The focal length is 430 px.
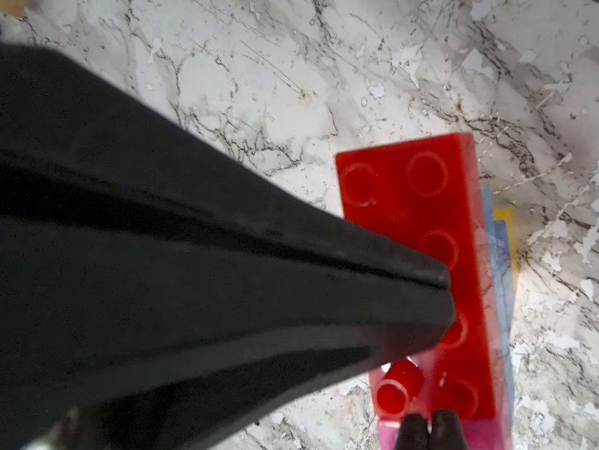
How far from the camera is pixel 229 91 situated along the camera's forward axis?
0.26m

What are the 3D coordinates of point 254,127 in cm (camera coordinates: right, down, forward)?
(-2.3, -5.3, 25.8)

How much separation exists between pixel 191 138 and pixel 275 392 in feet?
0.15

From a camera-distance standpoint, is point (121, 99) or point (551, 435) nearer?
point (121, 99)

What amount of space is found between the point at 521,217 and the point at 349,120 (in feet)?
0.33

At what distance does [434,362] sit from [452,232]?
0.03 meters

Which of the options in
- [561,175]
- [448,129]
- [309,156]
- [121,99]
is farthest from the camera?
[309,156]

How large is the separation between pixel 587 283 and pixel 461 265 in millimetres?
128

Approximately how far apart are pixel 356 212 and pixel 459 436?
5.0cm

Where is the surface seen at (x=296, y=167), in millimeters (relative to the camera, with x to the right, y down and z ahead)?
(0, -31, 248)

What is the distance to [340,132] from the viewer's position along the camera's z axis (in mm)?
230

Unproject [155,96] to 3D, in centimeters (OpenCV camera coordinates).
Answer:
(-8.4, -7.5, 29.3)

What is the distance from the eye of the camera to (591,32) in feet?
0.52

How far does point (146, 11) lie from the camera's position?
286 mm

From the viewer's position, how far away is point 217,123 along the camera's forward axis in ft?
0.89

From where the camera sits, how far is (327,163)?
0.24 meters

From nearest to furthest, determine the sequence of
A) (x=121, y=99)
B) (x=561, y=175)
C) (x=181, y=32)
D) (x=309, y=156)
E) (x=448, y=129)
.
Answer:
(x=121, y=99) < (x=561, y=175) < (x=448, y=129) < (x=309, y=156) < (x=181, y=32)

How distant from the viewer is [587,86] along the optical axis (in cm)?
16.2

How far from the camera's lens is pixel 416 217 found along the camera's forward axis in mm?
96

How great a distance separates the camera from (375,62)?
8.43 inches

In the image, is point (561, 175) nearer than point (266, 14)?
Yes
